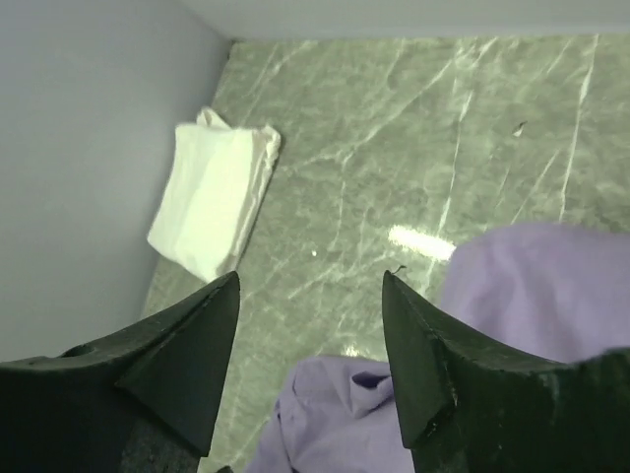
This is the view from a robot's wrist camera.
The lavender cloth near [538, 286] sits 24 cm from the gripper's fingertips.
